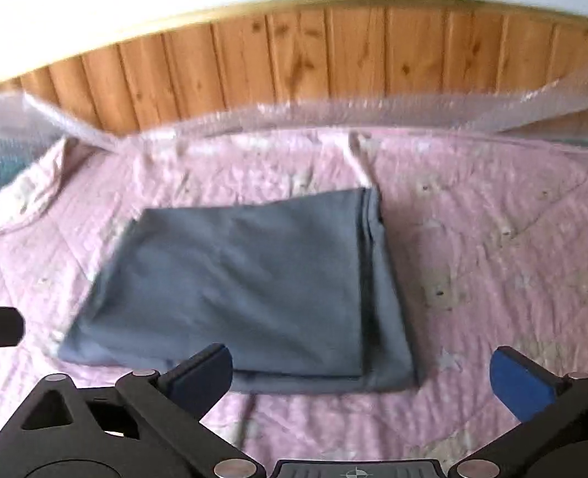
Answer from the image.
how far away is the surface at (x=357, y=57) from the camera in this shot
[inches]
24.6 inches
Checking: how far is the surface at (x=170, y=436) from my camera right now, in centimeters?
6.9 centimeters
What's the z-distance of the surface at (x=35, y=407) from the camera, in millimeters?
74 millimeters
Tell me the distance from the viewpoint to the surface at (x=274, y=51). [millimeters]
635 millimeters
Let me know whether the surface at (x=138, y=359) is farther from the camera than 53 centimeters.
Nope
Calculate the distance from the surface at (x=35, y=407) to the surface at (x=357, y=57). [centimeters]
66.2 centimeters
